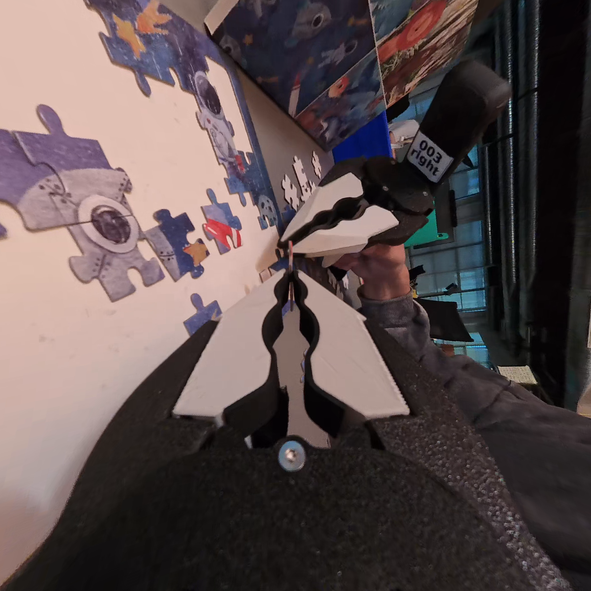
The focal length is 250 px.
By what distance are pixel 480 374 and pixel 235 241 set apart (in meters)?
0.430

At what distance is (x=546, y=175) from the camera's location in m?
3.665

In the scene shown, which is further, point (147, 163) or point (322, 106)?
point (322, 106)

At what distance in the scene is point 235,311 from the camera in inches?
3.91

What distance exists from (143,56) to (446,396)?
204 millimetres

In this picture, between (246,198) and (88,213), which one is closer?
(88,213)

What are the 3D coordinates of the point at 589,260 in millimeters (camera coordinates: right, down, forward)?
(3672, -437, 3099)

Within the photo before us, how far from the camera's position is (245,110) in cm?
21.3

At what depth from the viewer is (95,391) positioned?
92 mm

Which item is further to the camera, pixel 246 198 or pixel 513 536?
pixel 246 198

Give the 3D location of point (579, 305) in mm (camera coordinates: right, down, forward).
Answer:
(3757, 136, 3280)

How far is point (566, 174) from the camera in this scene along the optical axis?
334.9cm

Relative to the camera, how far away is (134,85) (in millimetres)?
123

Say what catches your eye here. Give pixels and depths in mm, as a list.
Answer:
- picture box [319, 64]: 249 mm

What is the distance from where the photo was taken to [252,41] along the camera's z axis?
0.197m

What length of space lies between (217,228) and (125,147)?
6.1 centimetres

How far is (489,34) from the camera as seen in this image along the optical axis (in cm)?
454.7

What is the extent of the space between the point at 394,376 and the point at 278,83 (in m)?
0.298
